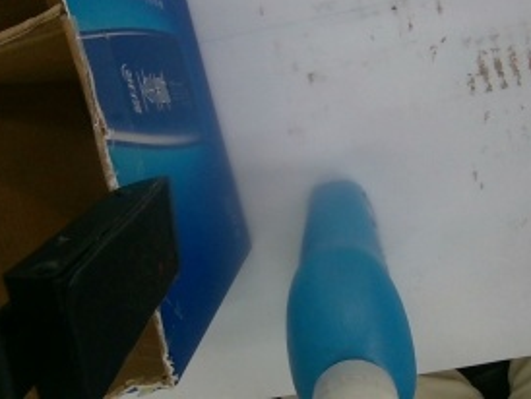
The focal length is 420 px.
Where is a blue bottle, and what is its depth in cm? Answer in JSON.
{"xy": [347, 328], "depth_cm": 16.0}
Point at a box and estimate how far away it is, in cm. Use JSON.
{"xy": [62, 113], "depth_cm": 28.3}
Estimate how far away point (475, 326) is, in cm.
35.3
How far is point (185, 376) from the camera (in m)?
0.363
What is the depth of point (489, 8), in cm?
30.2
